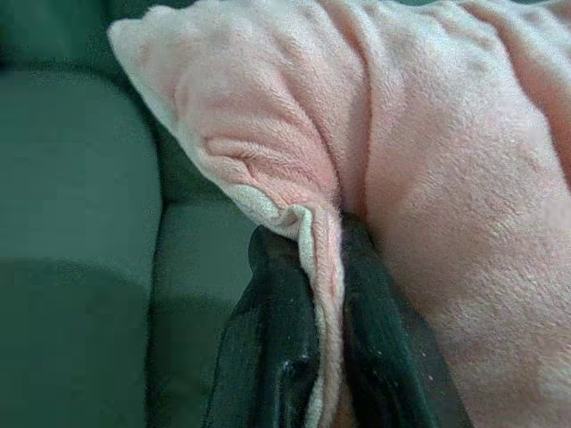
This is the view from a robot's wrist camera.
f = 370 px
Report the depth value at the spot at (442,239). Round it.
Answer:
around 8 cm
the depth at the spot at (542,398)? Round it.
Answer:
around 6 cm
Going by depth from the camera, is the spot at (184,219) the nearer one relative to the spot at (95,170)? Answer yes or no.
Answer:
no
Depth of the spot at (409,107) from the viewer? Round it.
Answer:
around 9 cm
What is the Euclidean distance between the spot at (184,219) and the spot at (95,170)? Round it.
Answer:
around 14 cm
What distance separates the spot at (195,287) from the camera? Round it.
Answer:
around 41 cm
